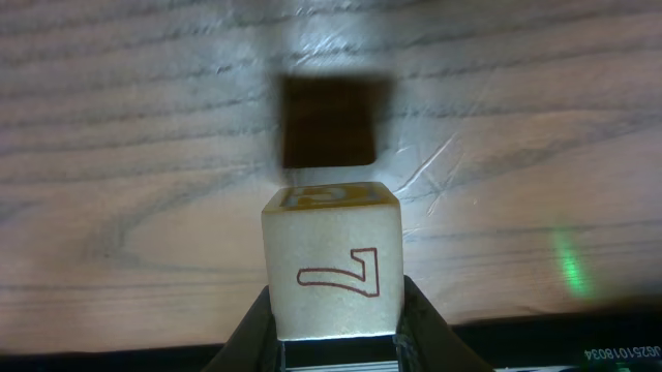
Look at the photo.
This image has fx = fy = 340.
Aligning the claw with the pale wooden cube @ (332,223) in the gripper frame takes 1 millimeter to the right and 32 millimeters up.
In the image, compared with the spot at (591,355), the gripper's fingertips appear higher.
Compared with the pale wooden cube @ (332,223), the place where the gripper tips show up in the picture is lower.
